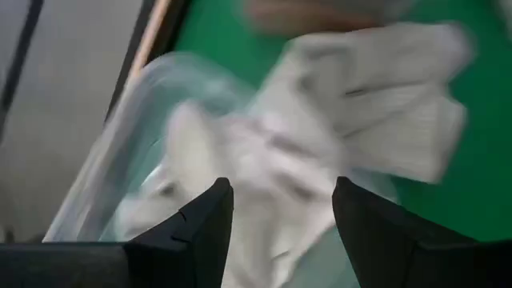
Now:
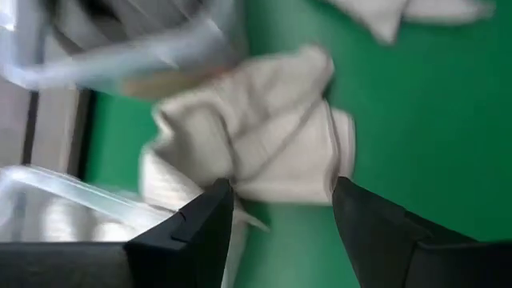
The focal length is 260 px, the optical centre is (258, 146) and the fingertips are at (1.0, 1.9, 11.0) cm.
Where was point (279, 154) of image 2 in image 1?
[379, 124]
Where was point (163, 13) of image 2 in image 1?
out of view
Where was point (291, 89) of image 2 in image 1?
[420, 65]
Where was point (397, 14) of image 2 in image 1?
out of view
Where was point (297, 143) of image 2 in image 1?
[401, 120]
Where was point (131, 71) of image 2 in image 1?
out of view
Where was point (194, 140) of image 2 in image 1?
[317, 82]
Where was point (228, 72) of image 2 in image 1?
[375, 29]
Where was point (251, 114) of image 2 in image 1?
[375, 77]
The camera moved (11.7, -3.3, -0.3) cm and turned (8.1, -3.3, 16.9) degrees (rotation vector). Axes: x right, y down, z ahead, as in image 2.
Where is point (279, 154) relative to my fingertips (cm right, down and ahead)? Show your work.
Match in image 1: (379, 124)
Lens distortion: small
Without the rotation = (379, 124) rotated by (-8.1, 3.3, -16.9) degrees = (389, 123)
Disparity in x = 389 - 279 = 110 px
Pixels from centre = 389 - 258 = 131 px
Depth = (focal length * move right - pixels from centre * move ahead) / disparity = (260 * 11.7 - 131 * (-0.3)) / 110 = (3042 - (-39.3)) / 110 = 3081.3 / 110 = 28.0 cm
Right of the camera = (x - centre x) * depth / focal length = (279 - 258) * 28.0 / 260 = 2.3 cm
Down from the camera = (y - centre y) * depth / focal length = (154 - 146) * 28.0 / 260 = 0.9 cm
From the fingertips = (right, down, depth) - fingertips = (2.3, 0.9, 28.0) - (1.0, 1.9, 11.0) = (1.3, -1.0, 17.0) cm
If I closed now, would that point be between the fingertips? no
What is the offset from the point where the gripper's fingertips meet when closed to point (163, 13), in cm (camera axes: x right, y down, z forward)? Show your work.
Match in image 1: out of view, so can't triangulate
Depth ~ 17.2 cm
Right of the camera = (x - centre x) * depth / focal length = (163 - 258) * 17.2 / 260 = -6.3 cm
Down from the camera = (y - centre y) * depth / focal length = (13 - 146) * 17.2 / 260 = -8.8 cm
From the fingertips = (right, down, depth) - fingertips = (-6.3, -8.8, 17.2) - (1.0, 1.9, 11.0) = (-7.3, -10.7, 6.2) cm
If I closed now, would that point be between the fingertips? no
